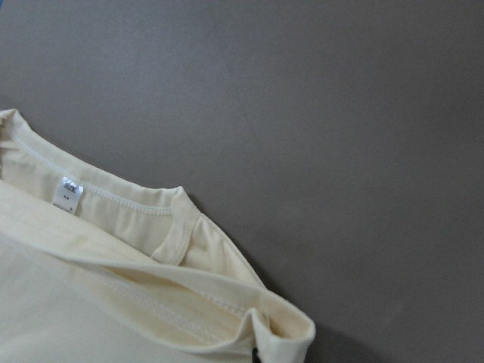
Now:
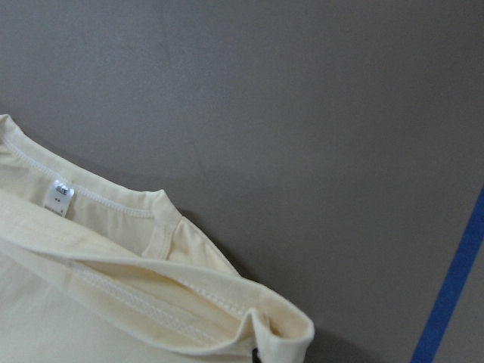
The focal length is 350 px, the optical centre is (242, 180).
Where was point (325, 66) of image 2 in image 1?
[367, 55]
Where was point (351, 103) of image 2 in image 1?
[395, 92]
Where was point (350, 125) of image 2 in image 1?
[395, 114]
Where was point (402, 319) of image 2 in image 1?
[457, 311]
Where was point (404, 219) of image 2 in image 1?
[456, 209]
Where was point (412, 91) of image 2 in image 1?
[460, 77]
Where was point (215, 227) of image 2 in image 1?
[258, 222]
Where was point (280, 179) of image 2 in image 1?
[324, 172]
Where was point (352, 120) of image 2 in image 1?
[397, 110]
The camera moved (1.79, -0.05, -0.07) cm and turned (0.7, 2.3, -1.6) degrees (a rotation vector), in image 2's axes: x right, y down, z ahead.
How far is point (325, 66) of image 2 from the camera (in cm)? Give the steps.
Match in image 1: (367, 55)
Lens distortion: small
Corrected for the turn = (367, 55) rotated by (-0.7, -2.3, 1.6) degrees = (354, 65)
Shift in x = 354 - 325 = 29 px
Pixels from centre = 354 - 242 = 112 px
Depth = (focal length * move right - pixels from centre * move ahead) / shift = (350 * 1.79 - 112 * (-0.07)) / 29 = (626.5 - (-7.84)) / 29 = 634.34 / 29 = 21.9 cm
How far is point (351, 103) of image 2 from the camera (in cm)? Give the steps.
Match in image 1: (395, 92)
Lens distortion: small
Corrected for the turn = (395, 92) rotated by (-0.7, -2.3, 1.6) degrees = (380, 102)
Shift in x = 380 - 351 = 29 px
Pixels from centre = 380 - 242 = 138 px
Depth = (focal length * move right - pixels from centre * move ahead) / shift = (350 * 1.79 - 138 * (-0.07)) / 29 = (626.5 - (-9.66)) / 29 = 636.16 / 29 = 21.9 cm
